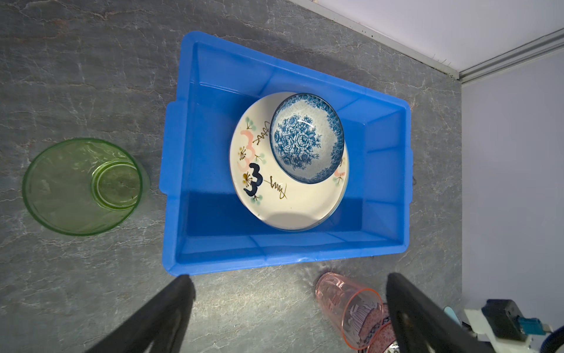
For the blue plastic bin at (216, 238) and the translucent green plastic cup, which is closer to the gripper's fingertips?
A: the translucent green plastic cup B: the blue plastic bin
=> B
Gripper stays still; the blue floral bowl at (306, 128) moves. Left or right in the image to align?
A: right B: left
=> B
vertically in the picture, does the translucent green plastic cup go down or up to reach the blue floral bowl at (306, 128)?
A: up B: down
=> A
